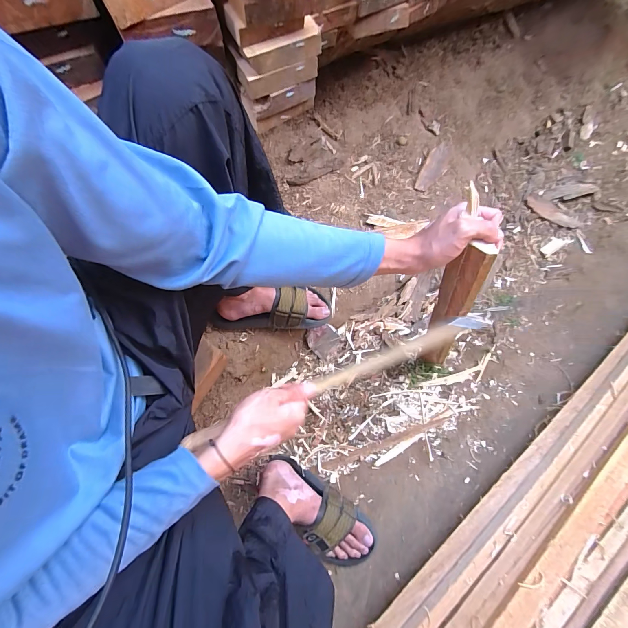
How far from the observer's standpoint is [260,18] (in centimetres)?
42.9

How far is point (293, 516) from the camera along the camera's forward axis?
1.880ft

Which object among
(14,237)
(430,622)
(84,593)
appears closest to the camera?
(14,237)

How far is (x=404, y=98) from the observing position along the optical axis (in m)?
0.880

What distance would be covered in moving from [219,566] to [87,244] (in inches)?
14.80

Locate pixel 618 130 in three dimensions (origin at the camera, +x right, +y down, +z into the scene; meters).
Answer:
(0.956, -0.578, 1.000)

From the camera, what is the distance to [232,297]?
0.614 metres

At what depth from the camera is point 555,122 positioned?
983 mm

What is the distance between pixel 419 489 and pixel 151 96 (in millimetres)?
759

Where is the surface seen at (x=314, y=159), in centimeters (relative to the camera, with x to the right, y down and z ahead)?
(0.2, -38.7, 79.9)

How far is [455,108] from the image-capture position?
91.9cm

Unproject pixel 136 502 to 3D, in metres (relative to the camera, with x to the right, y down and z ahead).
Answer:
(-0.172, 0.183, 0.308)

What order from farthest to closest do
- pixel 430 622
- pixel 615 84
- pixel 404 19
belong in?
1. pixel 615 84
2. pixel 404 19
3. pixel 430 622

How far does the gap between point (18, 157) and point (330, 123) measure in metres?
0.802

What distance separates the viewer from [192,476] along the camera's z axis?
12.72 inches

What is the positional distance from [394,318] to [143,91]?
655 mm

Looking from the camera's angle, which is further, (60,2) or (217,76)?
(60,2)

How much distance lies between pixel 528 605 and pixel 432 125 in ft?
3.380

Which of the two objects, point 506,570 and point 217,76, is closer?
point 217,76

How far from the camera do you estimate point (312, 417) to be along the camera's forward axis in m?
0.733

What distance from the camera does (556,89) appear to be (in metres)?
0.979

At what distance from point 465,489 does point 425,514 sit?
0.318ft

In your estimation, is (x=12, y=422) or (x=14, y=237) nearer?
(x=14, y=237)
